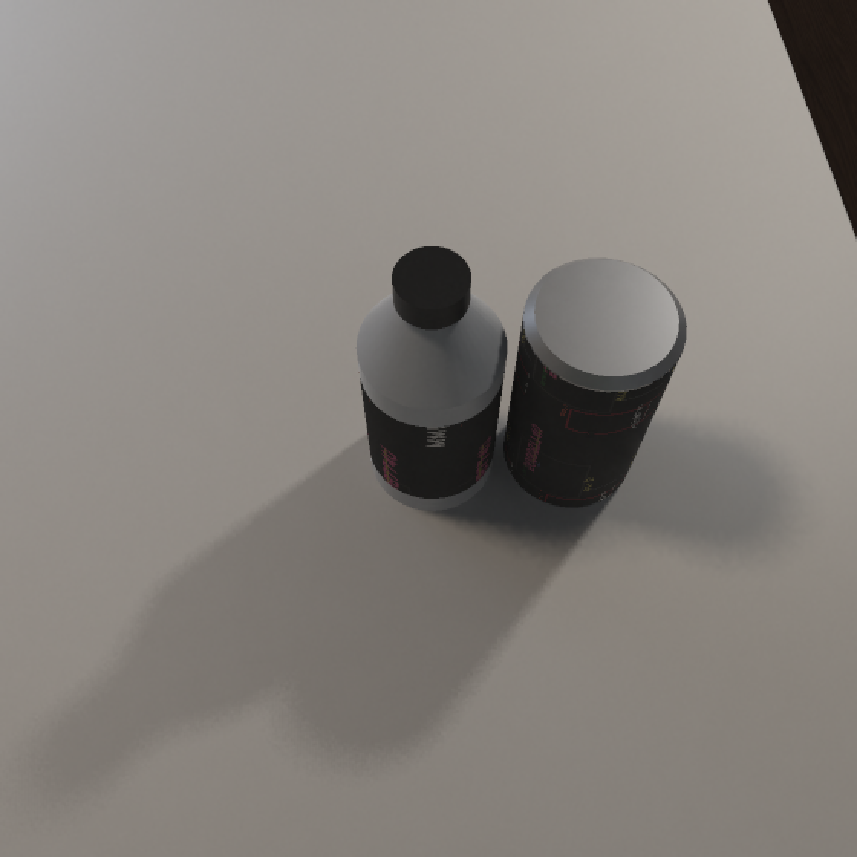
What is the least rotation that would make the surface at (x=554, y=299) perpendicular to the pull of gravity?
approx. 0 degrees
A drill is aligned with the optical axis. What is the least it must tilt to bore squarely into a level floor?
approx. 29 degrees
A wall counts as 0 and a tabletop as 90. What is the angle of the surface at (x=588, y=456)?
approx. 0 degrees
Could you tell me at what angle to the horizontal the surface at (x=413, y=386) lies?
approx. 57 degrees
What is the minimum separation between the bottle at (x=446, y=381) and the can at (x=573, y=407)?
approx. 0.5cm
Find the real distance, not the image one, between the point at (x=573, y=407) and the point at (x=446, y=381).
approx. 5.4cm
